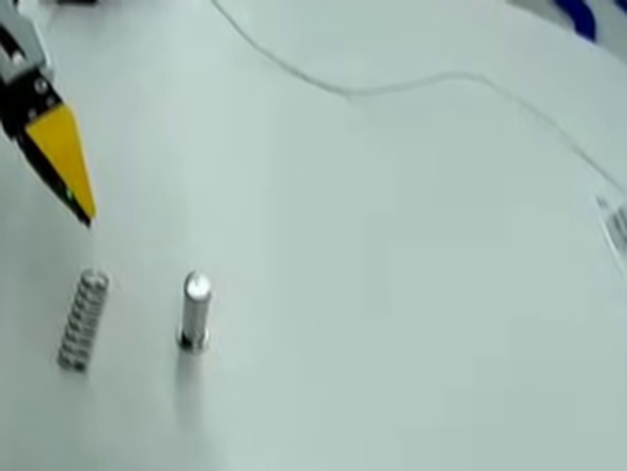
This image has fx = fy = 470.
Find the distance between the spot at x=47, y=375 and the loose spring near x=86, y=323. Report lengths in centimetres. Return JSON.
{"answer_cm": 3.4}
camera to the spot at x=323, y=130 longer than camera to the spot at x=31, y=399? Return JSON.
{"answer": true}
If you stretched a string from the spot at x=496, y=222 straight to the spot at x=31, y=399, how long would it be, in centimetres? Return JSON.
{"answer_cm": 33.3}
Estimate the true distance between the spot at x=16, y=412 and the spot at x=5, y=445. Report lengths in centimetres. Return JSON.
{"answer_cm": 1.8}
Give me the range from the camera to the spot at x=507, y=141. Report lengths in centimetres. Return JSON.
{"answer_cm": 41.6}
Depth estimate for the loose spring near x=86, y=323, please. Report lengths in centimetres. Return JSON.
{"answer_cm": 21.1}
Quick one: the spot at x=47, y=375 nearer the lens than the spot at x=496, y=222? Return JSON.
{"answer": true}
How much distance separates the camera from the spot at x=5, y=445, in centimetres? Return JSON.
{"answer_cm": 16.6}
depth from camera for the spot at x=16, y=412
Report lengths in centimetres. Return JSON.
{"answer_cm": 17.8}
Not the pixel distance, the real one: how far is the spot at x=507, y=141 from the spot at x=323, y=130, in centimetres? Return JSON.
{"answer_cm": 19.4}
